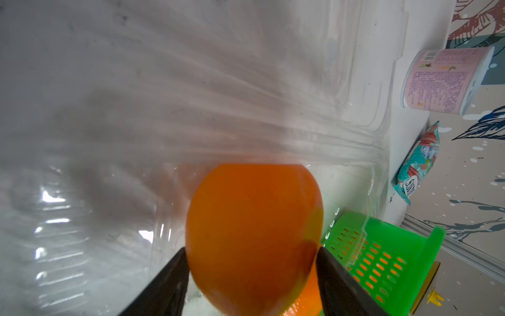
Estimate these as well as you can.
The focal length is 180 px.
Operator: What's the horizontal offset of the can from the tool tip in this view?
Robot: right: 23.4 cm
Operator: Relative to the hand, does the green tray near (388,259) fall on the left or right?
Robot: right
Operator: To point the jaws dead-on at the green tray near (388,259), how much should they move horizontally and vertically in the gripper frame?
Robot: right: 14.7 cm; down: 9.2 cm
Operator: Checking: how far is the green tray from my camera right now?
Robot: 19.0 cm
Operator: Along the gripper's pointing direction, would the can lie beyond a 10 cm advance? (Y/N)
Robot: Y
